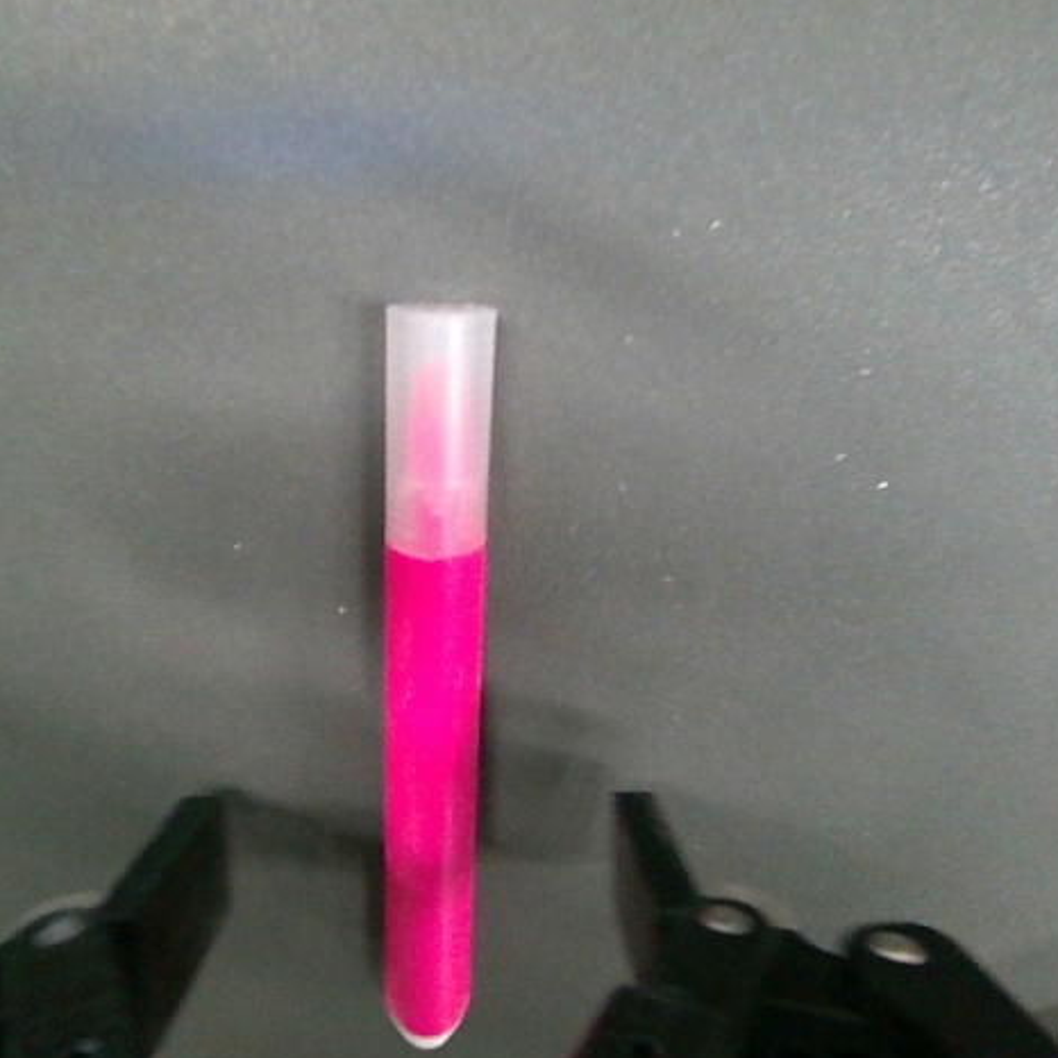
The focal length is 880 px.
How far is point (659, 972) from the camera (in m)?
0.101
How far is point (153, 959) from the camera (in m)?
0.121
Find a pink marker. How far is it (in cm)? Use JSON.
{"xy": [441, 346], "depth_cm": 12.6}
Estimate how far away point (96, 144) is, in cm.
12.2
